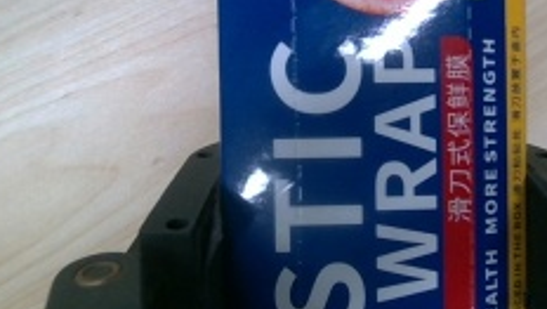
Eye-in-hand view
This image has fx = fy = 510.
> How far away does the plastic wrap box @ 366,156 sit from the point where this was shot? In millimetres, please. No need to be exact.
80
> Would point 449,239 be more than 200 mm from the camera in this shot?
No.
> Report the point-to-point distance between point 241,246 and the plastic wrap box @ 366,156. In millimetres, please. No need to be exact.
25
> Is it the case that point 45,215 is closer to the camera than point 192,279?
No.
